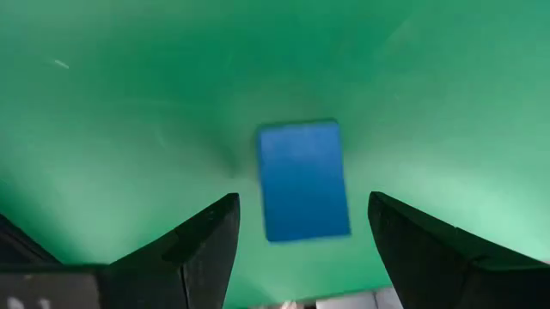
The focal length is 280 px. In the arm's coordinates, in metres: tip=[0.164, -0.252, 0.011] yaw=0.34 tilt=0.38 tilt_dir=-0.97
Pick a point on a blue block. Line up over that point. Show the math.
Blue block: at (302, 179)
Going straight down, the gripper lands at: (303, 205)
Gap right in the picture ≈ -0.002 m
Gap up in the picture ≈ 0.019 m
Picture right, in the arm's axes = (cos(yaw), sin(yaw)) = (cos(0.34), sin(0.34)) = (0.943, 0.333)
Picture up, in the arm's axes = (-sin(yaw), cos(yaw)) = (-0.333, 0.943)
Move = gap right × picture right + gap up × picture up = -0.002 × (0.943, 0.333) + 0.019 × (-0.333, 0.943) = (-0.008, 0.017) m
Target = tip + move = (0.164, -0.252) + (-0.008, 0.017) = (0.156, -0.235) m
Length of the move = √((-0.008)² + 0.017²) = 0.019 m
Lined up before moving (within 0.02 m)? 0.019 < 0.02, so yes
